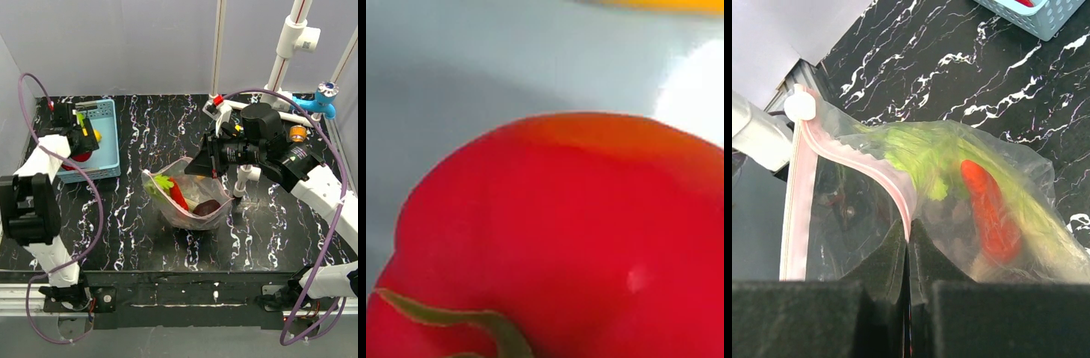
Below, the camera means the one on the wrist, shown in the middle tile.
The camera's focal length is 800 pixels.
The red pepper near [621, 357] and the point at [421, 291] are 3.3cm apart.
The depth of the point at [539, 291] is 11.0cm.
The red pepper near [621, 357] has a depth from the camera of 10.5cm.
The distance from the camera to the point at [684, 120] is 20.8cm.
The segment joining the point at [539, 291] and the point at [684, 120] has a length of 11.0cm.
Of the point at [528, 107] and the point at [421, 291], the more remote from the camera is the point at [528, 107].
